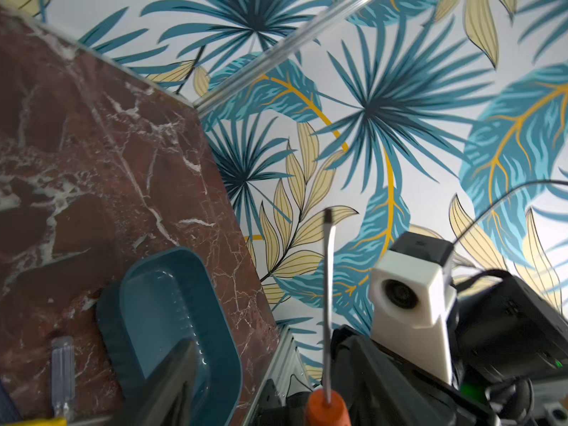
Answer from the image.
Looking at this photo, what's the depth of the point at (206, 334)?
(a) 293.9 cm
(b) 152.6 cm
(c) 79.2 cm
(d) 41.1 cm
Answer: d
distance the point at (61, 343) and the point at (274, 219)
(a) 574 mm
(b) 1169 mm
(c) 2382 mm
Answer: a
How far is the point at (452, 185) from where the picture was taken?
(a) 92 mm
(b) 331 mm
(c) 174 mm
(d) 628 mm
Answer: d
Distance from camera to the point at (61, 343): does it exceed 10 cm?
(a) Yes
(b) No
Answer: a
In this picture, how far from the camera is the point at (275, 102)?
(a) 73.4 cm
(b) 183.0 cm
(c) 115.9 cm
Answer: a
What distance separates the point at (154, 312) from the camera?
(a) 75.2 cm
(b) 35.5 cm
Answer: b
